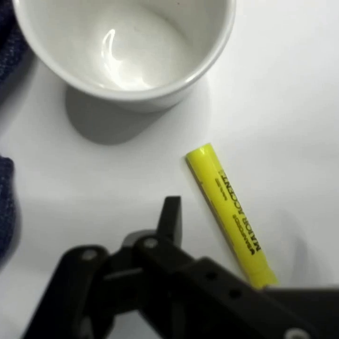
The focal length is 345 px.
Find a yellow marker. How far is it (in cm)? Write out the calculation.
Pixel: (231, 216)
Opposite edges: (219, 225), (243, 213)
Size in the image = √((243 - 219)² + (225 - 213)²) = 27 px
Actual size ≈ 1.9 cm
Distance from the camera = focal length × actual size / size in the image = 345 × 1.9 / 27 = 24.3 cm
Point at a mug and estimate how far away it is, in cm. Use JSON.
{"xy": [128, 54], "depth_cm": 23.1}
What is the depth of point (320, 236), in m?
0.25
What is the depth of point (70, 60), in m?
0.18
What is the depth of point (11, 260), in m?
0.23
